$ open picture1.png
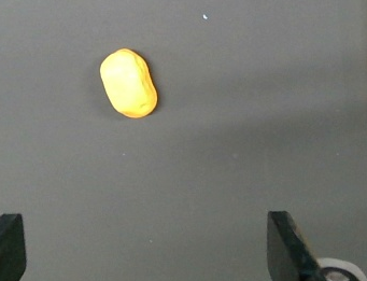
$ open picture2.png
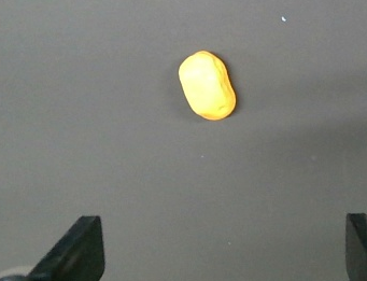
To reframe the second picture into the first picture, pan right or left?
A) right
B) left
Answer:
A
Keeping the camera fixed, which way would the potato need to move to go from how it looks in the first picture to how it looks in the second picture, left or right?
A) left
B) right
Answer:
B
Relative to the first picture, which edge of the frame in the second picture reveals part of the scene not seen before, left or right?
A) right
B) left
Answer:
B
